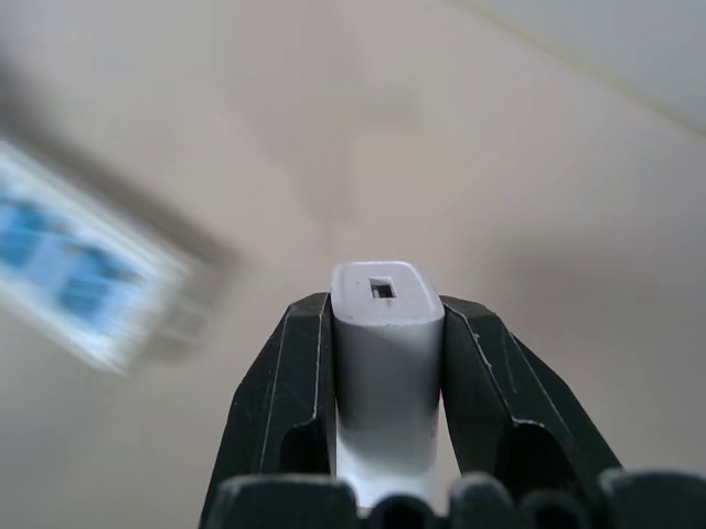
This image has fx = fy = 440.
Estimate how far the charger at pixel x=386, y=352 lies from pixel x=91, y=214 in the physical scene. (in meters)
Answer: About 0.191 meters
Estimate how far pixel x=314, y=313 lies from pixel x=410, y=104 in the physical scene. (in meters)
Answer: About 0.181 meters
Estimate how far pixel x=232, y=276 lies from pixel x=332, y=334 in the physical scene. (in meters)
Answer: About 0.153 meters
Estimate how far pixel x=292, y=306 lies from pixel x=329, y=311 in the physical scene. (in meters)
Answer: About 0.008 meters
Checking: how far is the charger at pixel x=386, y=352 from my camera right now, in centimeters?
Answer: About 8.2 centimeters
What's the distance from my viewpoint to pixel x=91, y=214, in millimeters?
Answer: About 215 millimeters
